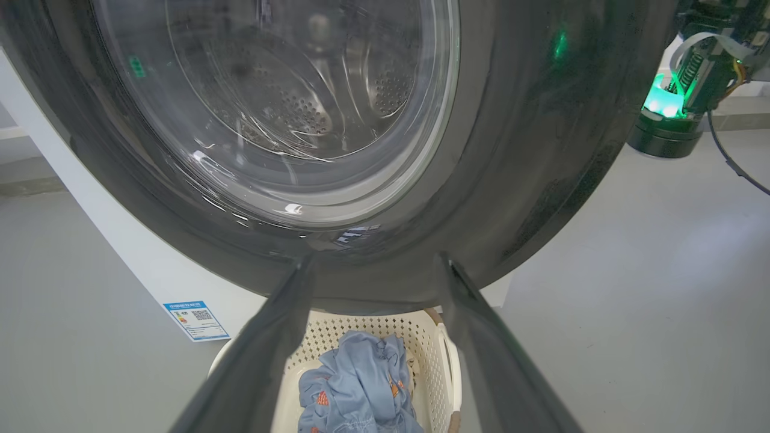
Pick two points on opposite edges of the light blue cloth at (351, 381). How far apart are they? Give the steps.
True span ≈ 14.4 cm
Opposite edges: (299, 381), (408, 381)
Apparent span = 408 − 299 = 109 px
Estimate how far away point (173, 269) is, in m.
0.41
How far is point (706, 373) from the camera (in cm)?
43.2
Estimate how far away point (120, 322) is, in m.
0.59
